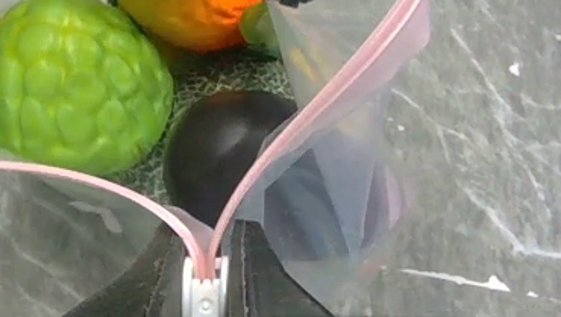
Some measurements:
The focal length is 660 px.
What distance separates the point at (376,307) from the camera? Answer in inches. Somewhere near 17.4 inches.
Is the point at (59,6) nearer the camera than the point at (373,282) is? Yes
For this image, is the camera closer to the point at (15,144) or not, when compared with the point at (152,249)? No
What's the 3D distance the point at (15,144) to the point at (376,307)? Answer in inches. roughly 11.2 inches
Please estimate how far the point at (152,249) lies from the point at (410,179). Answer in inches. Around 14.7 inches, point to point.
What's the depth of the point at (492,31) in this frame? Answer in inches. I'd estimate 21.5 inches.
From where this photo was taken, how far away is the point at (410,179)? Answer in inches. Its depth is about 18.8 inches.
